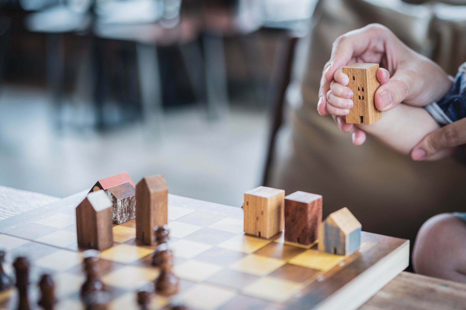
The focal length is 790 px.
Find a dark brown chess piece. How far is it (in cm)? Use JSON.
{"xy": [167, 275], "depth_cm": 64.6}
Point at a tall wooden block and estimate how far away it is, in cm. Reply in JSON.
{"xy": [151, 206], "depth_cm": 73.7}
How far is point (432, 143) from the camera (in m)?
0.971
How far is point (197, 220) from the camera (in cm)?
79.2
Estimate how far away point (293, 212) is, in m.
0.741
